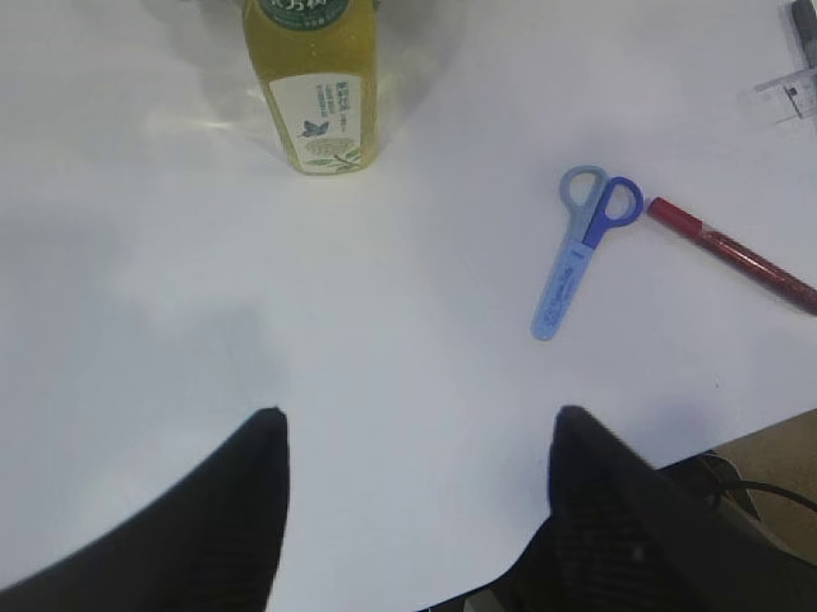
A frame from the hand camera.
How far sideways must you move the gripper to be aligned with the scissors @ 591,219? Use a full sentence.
The sideways correction needed to align the end effector with the scissors @ 591,219 is 11 cm to the right.
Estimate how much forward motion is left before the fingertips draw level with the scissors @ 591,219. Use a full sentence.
To be level with the scissors @ 591,219, the gripper must still advance 30 cm.
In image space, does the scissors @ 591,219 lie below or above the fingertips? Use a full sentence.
In the picture, the scissors @ 591,219 is above the fingertips.
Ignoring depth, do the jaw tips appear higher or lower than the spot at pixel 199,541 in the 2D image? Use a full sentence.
In the 2D image, the jaw tips appear higher than the spot at pixel 199,541.
